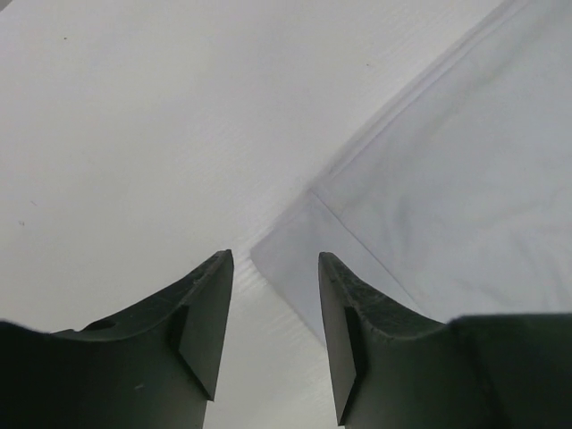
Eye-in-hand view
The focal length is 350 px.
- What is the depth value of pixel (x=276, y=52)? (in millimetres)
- I'd estimate 237 millimetres.
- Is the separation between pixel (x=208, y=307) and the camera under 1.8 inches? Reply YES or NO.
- NO
